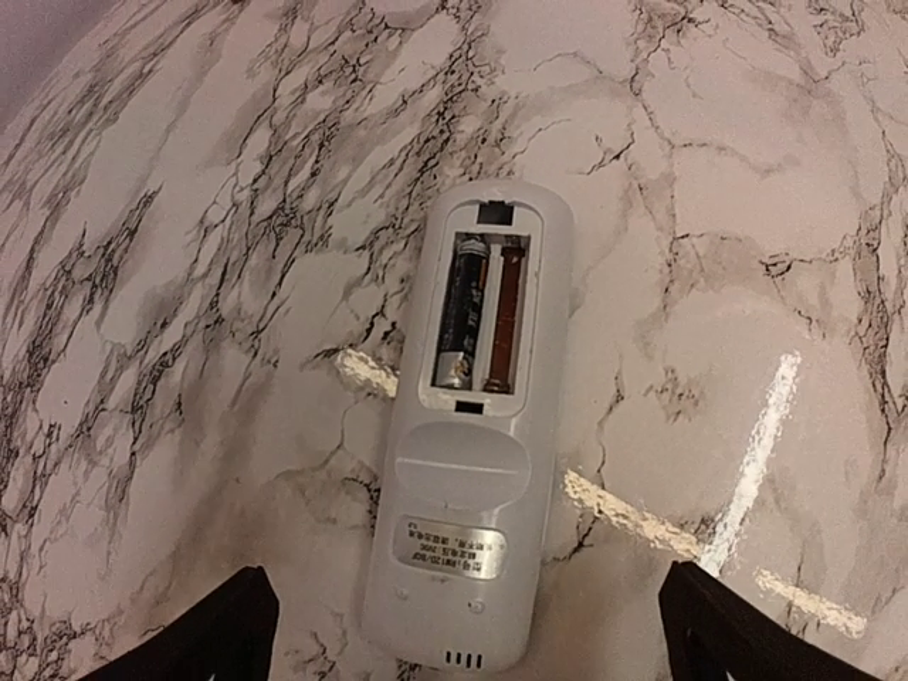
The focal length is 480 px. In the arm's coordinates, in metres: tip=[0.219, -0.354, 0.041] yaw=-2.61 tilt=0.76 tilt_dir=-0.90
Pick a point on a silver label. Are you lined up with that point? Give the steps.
Silver label: at (440, 546)
Spot straight below the gripper: (474, 589)
Gap right in the picture ≈ -0.008 m
Gap up in the picture ≈ 0.010 m
Picture right, in the arm's axes = (cos(yaw), sin(yaw)) = (cos(-2.61), sin(-2.61)) = (-0.862, -0.507)
Picture up, in the arm's axes = (-sin(yaw), cos(yaw)) = (0.507, -0.862)
Move = gap right × picture right + gap up × picture up = -0.008 × (-0.862, -0.507) + 0.010 × (0.507, -0.862) = (0.012, -0.005) m
Target = tip + move = (0.219, -0.354) + (0.012, -0.005) = (0.231, -0.359) m
Distance to move = √(0.012² + (-0.005)²) = 0.013 m
Lined up (within 0.02 m)? 0.013 < 0.02, so yes
